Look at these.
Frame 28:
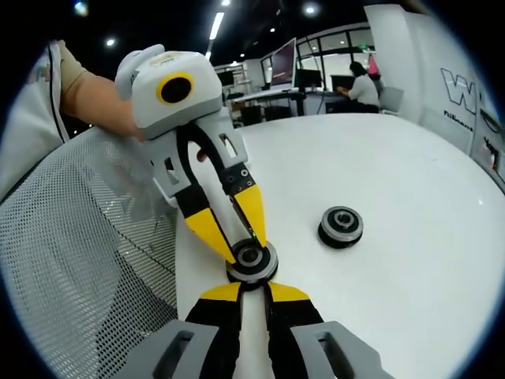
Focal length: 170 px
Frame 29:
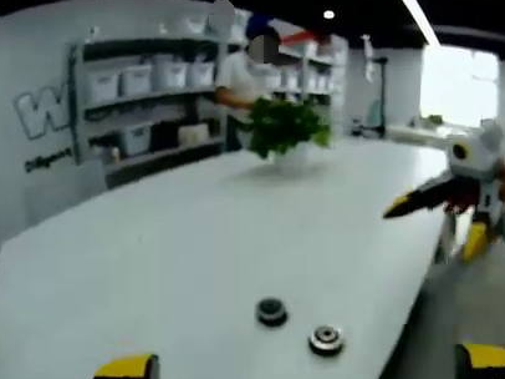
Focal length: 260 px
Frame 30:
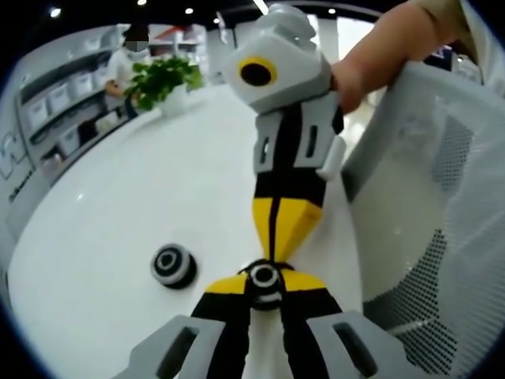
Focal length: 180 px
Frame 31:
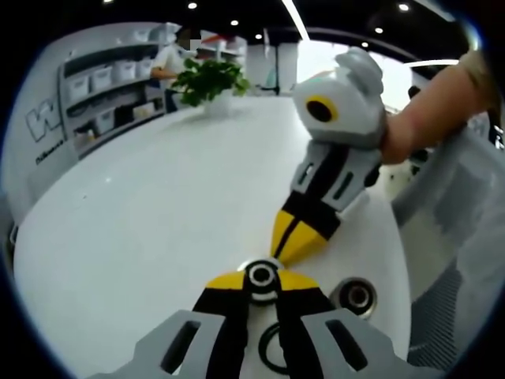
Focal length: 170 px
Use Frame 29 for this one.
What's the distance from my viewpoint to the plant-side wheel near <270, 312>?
0.328 meters
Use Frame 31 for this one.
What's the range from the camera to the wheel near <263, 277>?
0.125 meters
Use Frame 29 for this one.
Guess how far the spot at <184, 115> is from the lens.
2.909 meters
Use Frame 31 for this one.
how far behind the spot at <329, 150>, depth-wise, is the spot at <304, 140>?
0.275 meters
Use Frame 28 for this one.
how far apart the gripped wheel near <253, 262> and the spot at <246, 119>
3.446 meters
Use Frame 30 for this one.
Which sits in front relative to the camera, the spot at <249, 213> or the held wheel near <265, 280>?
the held wheel near <265, 280>
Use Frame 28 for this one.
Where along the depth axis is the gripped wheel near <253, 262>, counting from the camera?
0.122 meters
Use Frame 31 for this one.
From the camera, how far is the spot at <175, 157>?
0.352 meters
